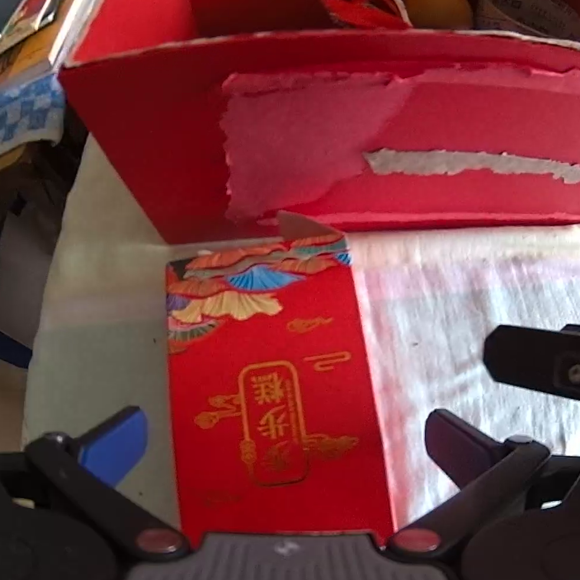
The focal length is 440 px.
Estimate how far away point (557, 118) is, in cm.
13.5
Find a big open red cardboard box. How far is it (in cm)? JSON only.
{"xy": [424, 150], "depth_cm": 15.5}
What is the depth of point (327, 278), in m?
0.162
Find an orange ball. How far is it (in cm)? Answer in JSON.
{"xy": [439, 2], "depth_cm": 21.3}
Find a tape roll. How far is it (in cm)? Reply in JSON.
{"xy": [530, 14], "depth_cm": 22.7}
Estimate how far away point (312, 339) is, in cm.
15.4
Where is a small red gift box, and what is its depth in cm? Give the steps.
Location: (277, 380)
Endpoints: (169, 402), (369, 373)
Apparent size = √((369 - 169)² + (402 - 373)²) = 202 px
True size ≈ 7.1 cm
Distance from the camera = focal length × true size / apparent size = 440 × 7.1 / 202 = 15.5 cm
